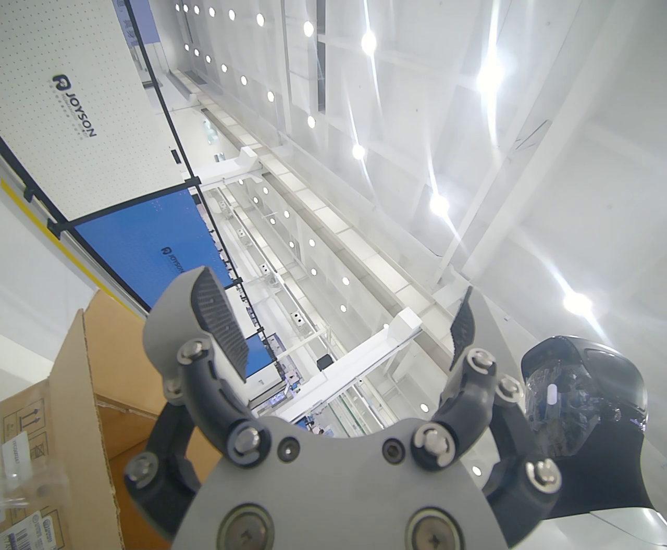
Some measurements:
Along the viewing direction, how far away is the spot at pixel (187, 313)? The spot at pixel (187, 313) sits about 3 inches away.
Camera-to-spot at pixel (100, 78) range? About 55 inches from the camera.
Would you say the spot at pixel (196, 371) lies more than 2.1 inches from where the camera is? yes
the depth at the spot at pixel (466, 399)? About 3 inches.
